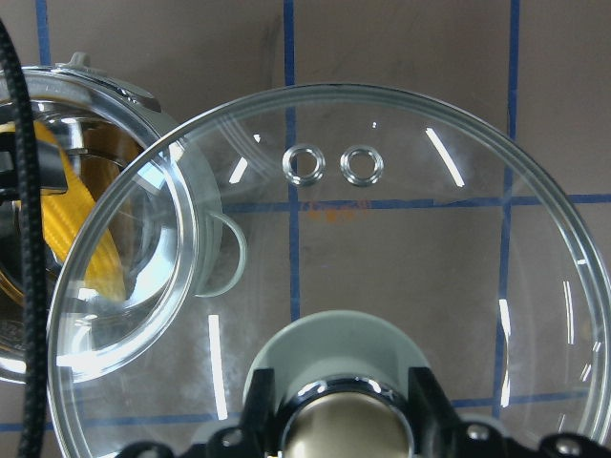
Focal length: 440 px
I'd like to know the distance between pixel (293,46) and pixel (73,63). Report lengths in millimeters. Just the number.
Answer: 207
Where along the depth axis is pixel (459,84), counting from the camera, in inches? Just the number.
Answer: 18.3
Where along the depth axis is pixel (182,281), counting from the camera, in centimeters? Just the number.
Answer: 28.7
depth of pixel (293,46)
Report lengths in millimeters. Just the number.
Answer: 449
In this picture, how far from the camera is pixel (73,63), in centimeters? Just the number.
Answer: 34.1
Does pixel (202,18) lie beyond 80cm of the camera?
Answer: no
